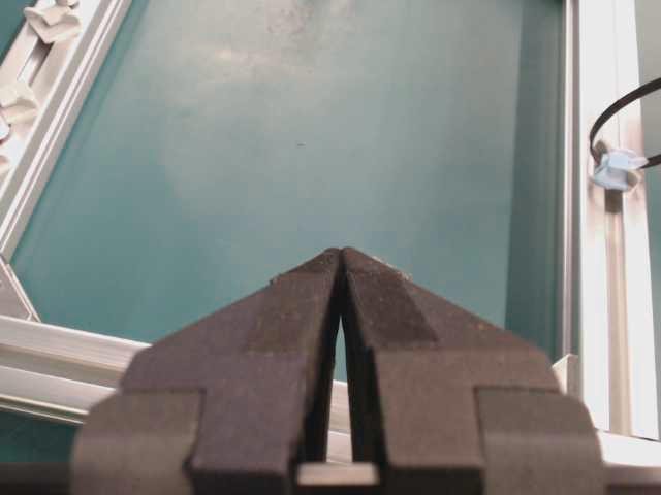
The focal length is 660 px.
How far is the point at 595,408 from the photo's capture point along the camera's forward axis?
0.242m

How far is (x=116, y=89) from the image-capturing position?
0.336m

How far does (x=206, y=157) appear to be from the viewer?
1.046 feet

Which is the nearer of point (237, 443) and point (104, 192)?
point (237, 443)

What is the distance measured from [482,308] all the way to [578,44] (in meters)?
0.159

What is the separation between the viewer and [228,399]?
0.071 meters

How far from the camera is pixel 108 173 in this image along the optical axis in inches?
12.22

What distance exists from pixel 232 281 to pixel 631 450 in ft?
0.556

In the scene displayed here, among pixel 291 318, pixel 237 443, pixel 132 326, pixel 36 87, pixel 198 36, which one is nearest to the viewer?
pixel 237 443

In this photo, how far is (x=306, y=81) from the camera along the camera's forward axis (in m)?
0.346

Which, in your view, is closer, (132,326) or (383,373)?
(383,373)

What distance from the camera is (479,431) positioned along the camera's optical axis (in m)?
0.066

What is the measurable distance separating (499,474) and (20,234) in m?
0.274

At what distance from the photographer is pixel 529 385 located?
7.3 centimetres

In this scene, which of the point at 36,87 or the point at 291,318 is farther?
the point at 36,87

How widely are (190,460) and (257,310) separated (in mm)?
35

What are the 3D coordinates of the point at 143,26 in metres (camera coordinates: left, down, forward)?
(0.096, -0.119, 0.358)

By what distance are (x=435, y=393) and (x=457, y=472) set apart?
0.010m

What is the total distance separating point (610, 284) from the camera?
27.0cm

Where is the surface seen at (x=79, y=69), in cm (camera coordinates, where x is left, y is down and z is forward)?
(11.7, -8.5, 31.9)

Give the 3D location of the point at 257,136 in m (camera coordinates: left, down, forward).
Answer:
(0.031, -0.053, 0.327)

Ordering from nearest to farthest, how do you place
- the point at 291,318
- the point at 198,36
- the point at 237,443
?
the point at 237,443 → the point at 291,318 → the point at 198,36
